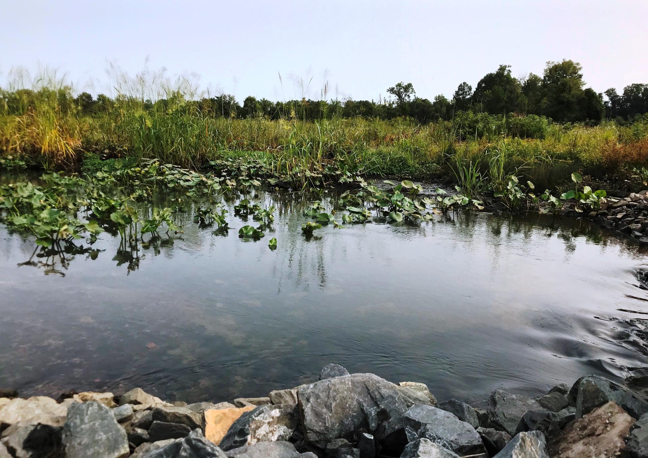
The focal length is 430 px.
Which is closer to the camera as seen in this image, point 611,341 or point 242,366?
point 242,366

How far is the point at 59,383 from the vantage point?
2.02 meters

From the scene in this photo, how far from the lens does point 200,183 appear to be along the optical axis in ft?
27.3

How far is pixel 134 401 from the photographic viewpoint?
1.84 meters

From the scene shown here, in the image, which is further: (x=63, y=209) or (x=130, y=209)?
(x=63, y=209)

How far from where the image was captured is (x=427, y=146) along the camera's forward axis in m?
11.2

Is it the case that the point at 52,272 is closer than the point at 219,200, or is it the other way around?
the point at 52,272

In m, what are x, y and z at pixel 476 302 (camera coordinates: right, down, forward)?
(1.11, 0.54, 3.13)

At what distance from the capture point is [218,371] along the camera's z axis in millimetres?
2146

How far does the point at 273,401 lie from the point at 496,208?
6552 millimetres

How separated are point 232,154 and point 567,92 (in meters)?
23.1

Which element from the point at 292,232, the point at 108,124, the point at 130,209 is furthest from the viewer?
the point at 108,124

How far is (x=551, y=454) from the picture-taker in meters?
1.44

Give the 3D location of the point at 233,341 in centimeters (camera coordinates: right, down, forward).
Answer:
(-51, 64, 243)

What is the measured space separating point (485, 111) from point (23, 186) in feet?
73.1

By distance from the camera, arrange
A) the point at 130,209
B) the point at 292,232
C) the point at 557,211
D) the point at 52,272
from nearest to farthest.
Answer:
the point at 52,272 < the point at 130,209 < the point at 292,232 < the point at 557,211

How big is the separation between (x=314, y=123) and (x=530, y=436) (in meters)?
8.00

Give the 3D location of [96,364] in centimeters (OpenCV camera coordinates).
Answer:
(-115, 69, 217)

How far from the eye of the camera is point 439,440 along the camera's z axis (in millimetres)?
1453

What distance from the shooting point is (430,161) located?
34.3 ft

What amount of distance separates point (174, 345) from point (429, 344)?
1.44m

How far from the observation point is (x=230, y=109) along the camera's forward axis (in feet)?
36.9

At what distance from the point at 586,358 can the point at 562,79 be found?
30120 mm
